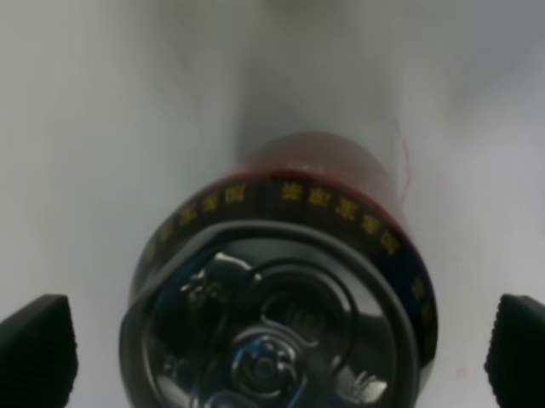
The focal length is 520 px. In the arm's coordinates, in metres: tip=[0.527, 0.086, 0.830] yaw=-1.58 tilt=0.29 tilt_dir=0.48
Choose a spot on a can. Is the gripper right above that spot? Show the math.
Can: at (281, 281)
Where the gripper would land: (285, 333)
Error right in the image ≈ 0.001 m
Error up in the image ≈ 0.020 m
Image right, in the arm's axes = (cos(yaw), sin(yaw)) = (cos(-1.58), sin(-1.58)) = (-0.009, -1.000)
Image up, in the arm's axes = (-sin(yaw), cos(yaw)) = (1.000, -0.009)
Move = error right × image right + error up × image up = 0.001 × (-0.009, -1.000) + 0.020 × (1.000, -0.009) = (0.020, -0.001) m
Goal = tip + move = (0.527, 0.086) + (0.020, -0.001) = (0.547, 0.085) m
Length of the move = √(0.020² + (-0.001)²) = 0.02002 m
Lined up (within 0.02 m)? 0.02002 ≥ 0.02, so no
